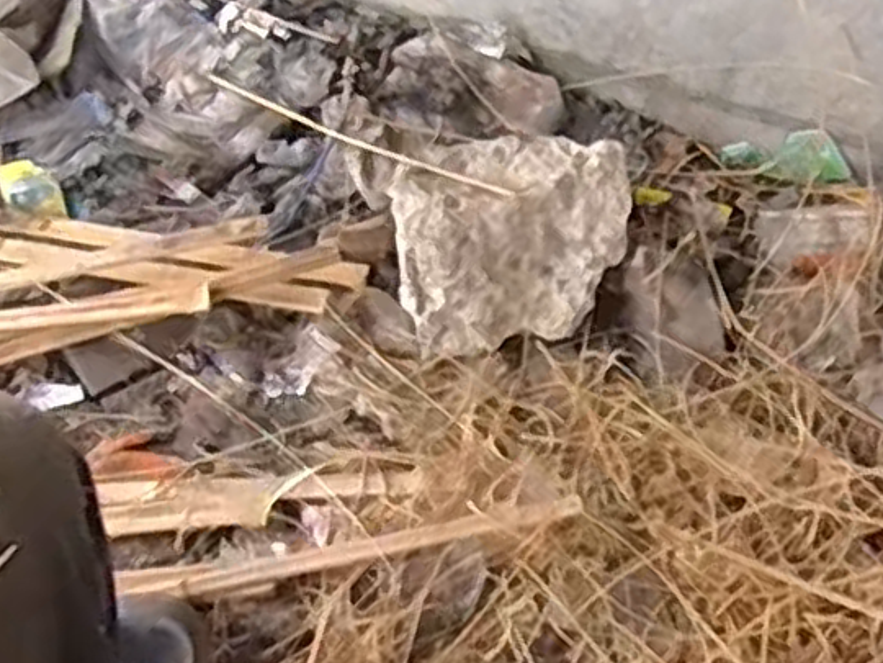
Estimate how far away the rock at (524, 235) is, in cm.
98.2
